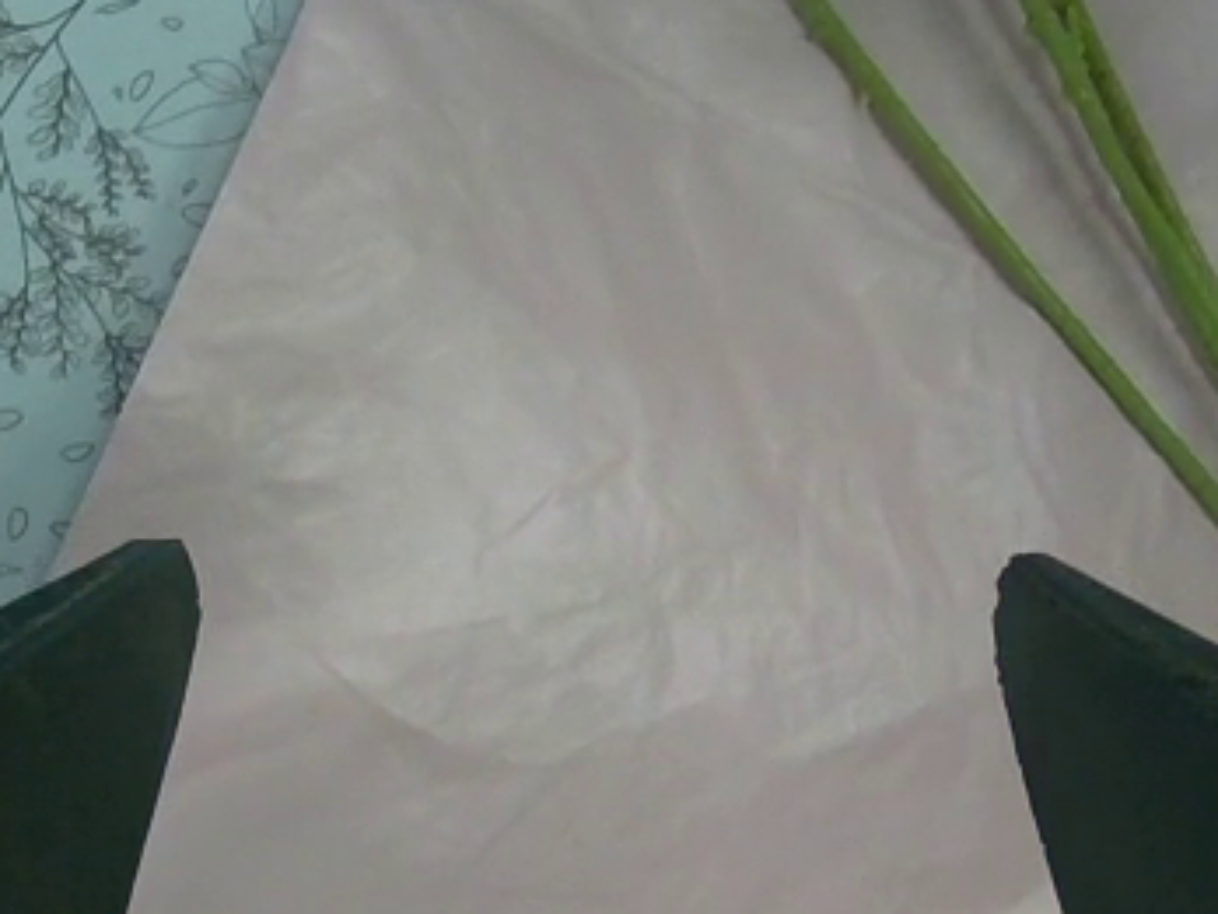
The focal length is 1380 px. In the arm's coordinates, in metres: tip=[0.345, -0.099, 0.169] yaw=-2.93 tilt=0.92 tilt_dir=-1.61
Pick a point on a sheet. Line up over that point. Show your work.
Sheet: at (596, 435)
Going straight down, the gripper lands at: (379, 500)
Offset right in the picture ≈ 0.048 m
Offset up in the picture ≈ 0.013 m
Picture right, in the arm's axes = (cos(yaw), sin(yaw)) = (cos(-2.93), sin(-2.93)) = (-0.978, -0.210)
Picture up, in the arm's axes = (-sin(yaw), cos(yaw)) = (0.210, -0.978)
Move = offset right · picture right + offset up · picture up = 0.048 · (-0.978, -0.210) + 0.013 · (0.210, -0.978) = (-0.044, -0.023) m
Goal = tip + move = (0.345, -0.099) + (-0.044, -0.023) = (0.301, -0.122) m
Distance to move = √((-0.044)² + (-0.023)²) = 0.050 m
Lined up before moving (within 0.02 m)? 0.050 ≥ 0.02, so no
